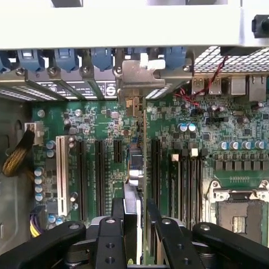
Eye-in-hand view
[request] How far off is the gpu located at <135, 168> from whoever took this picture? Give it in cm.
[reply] 14.7
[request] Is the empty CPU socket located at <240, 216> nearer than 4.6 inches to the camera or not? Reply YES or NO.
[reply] NO
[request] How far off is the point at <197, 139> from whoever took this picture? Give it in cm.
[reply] 25.0
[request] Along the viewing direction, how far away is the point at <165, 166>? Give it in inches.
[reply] 9.8
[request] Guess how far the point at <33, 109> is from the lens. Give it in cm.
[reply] 23.7
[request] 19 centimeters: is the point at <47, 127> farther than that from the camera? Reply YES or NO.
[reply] YES
